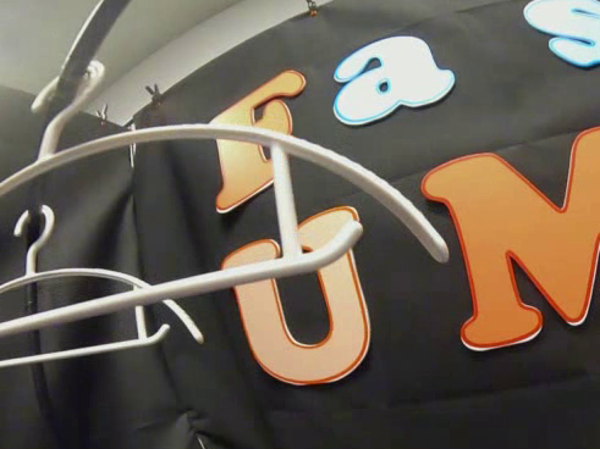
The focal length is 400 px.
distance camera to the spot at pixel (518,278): 48.6cm.
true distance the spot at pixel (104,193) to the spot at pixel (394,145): 83.1cm.
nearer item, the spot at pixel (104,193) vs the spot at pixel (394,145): The spot at pixel (394,145).
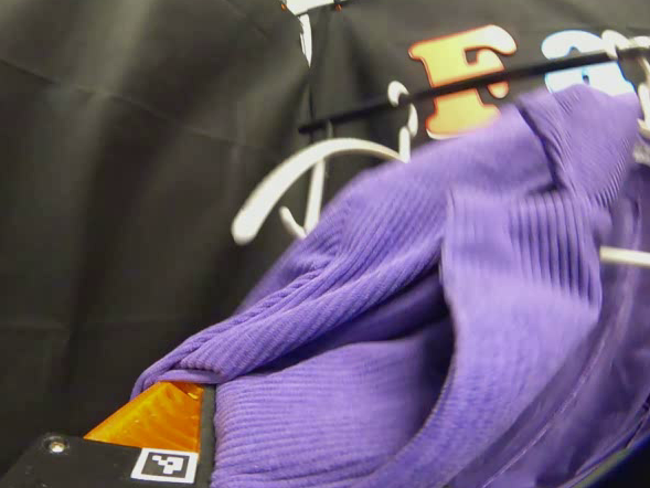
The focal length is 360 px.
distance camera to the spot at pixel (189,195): 50.7cm.
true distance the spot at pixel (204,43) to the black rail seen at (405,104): 41.6cm.
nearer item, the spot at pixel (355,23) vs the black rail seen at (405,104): The black rail seen at (405,104).
